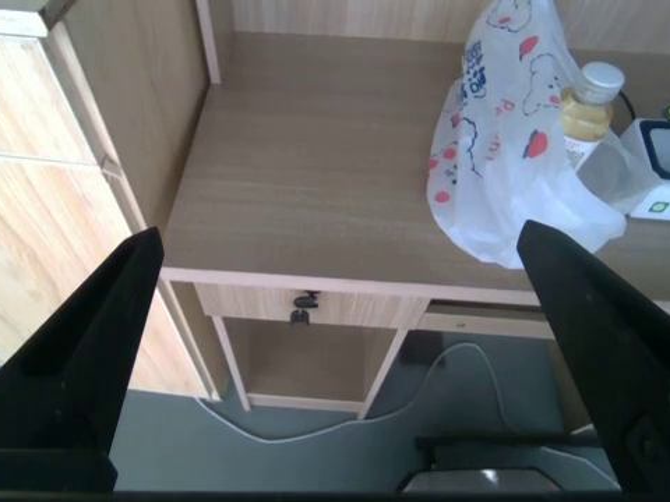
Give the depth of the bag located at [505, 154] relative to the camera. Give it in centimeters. 49.3 centimeters
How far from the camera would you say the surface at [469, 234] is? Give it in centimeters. 50.9 centimeters
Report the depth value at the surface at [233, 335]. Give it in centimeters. 78.1 centimeters
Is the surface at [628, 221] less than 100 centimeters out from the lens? Yep
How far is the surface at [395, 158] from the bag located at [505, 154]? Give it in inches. 6.4 inches
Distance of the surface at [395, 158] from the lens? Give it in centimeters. 62.3 centimeters
